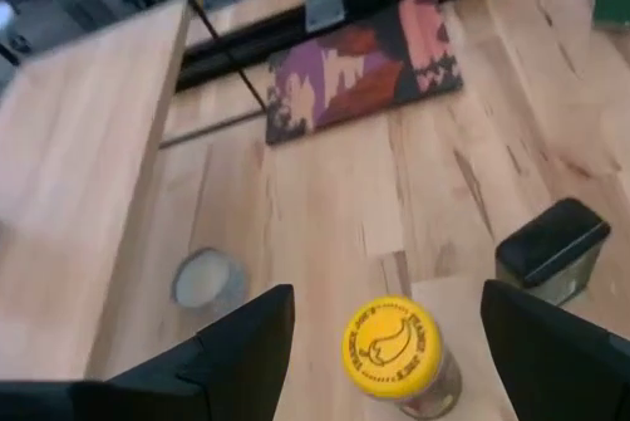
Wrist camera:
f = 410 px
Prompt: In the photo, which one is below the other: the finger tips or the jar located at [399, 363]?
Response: The jar located at [399, 363]

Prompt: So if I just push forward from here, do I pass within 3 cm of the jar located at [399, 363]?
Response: No

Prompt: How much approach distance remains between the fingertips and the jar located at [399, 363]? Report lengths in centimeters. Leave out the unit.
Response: 5.7

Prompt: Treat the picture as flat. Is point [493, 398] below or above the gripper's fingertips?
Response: Below

